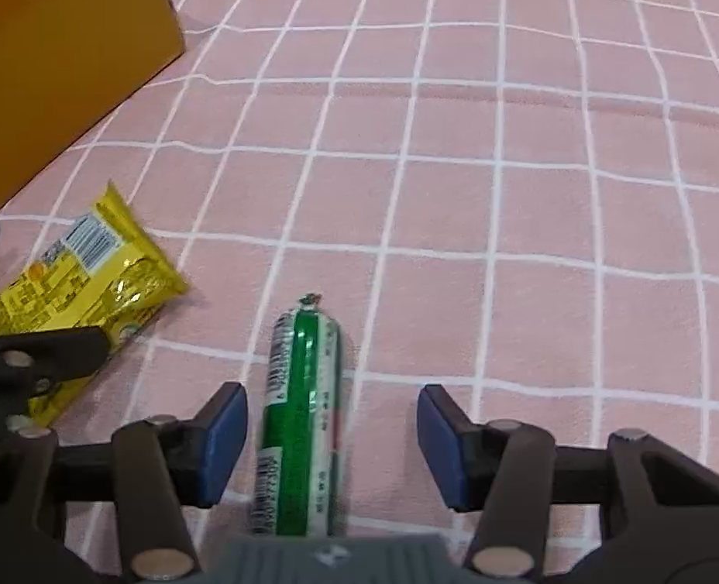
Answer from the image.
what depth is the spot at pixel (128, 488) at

I'd estimate 73 millimetres.

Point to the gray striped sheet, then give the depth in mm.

I can't spot any gray striped sheet.

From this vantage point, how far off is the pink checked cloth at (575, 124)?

Somewhere near 221 millimetres.

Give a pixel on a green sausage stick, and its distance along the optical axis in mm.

(304, 420), 137 millimetres

